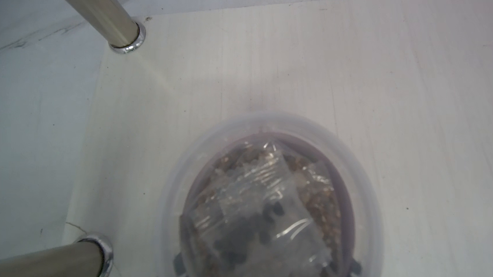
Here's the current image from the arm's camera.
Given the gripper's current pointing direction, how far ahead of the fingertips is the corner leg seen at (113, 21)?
101 millimeters
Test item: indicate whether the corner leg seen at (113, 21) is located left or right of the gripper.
left
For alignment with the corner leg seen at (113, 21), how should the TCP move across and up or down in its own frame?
left 110 millimeters and up 100 millimeters
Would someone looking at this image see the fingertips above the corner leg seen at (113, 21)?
no
